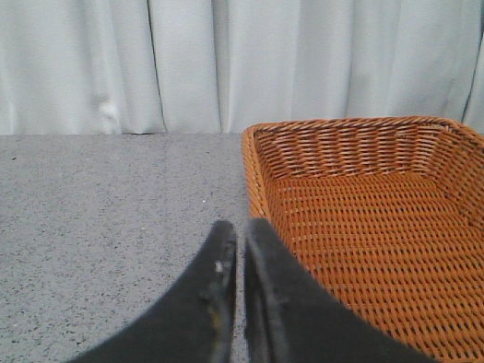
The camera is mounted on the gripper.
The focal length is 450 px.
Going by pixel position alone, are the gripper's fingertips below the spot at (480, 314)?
no
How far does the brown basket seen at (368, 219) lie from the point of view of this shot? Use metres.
roughly 0.42m
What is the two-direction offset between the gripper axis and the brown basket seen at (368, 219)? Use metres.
right by 0.12m, then down by 0.14m
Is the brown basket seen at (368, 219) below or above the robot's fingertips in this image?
above
